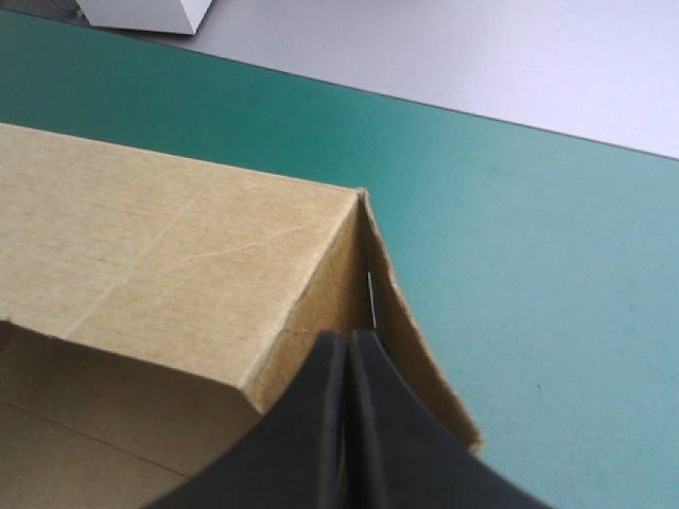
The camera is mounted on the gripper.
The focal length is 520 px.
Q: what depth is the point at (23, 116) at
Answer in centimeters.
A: 52.3
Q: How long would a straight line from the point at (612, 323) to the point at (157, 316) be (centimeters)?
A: 32.0
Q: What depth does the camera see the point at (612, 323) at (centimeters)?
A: 36.0
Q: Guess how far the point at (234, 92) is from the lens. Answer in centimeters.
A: 50.8
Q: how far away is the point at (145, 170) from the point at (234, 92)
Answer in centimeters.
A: 32.3
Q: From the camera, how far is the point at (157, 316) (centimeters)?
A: 15.1
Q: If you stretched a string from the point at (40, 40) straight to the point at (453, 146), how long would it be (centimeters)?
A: 46.6
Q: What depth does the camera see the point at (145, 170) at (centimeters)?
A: 20.5
